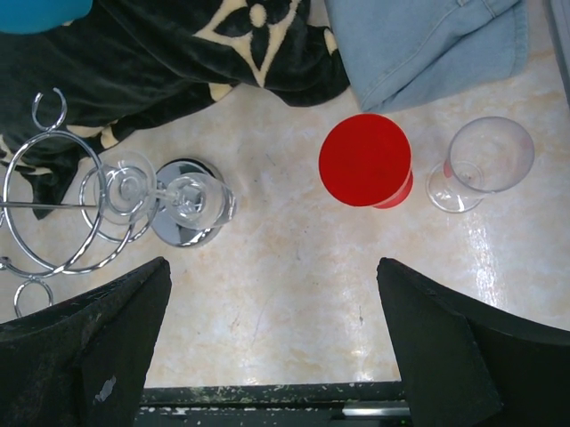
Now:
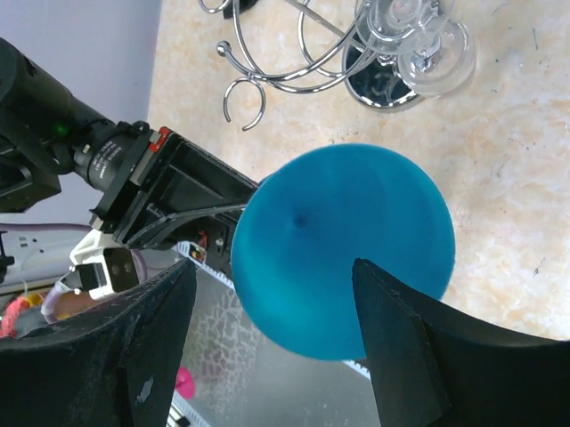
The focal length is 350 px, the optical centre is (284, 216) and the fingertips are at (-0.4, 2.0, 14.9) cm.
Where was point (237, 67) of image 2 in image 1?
[19, 274]
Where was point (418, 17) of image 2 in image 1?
[144, 190]
